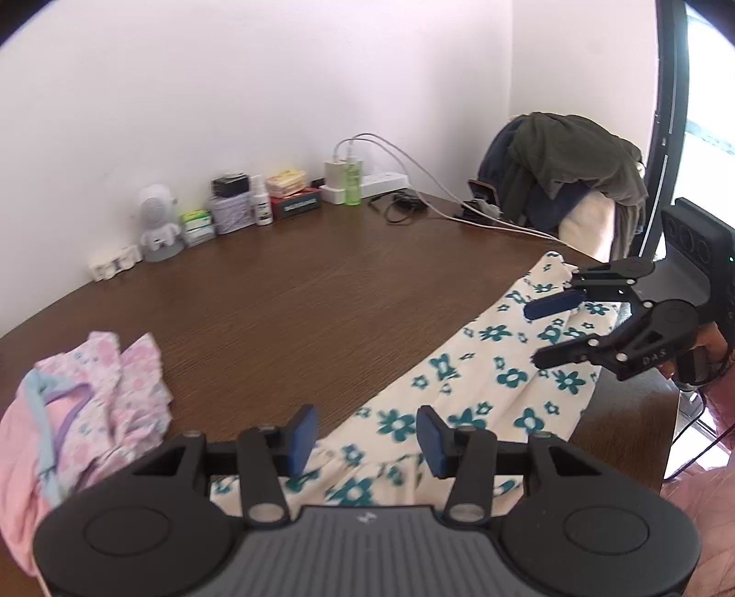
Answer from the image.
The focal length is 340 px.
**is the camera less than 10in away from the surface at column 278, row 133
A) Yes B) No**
B) No

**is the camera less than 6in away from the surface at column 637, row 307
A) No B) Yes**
A) No

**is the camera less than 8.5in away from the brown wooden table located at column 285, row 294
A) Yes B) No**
B) No

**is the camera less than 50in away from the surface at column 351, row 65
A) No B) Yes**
B) Yes

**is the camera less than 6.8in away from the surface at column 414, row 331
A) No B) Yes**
A) No

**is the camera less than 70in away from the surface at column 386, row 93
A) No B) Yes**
B) Yes

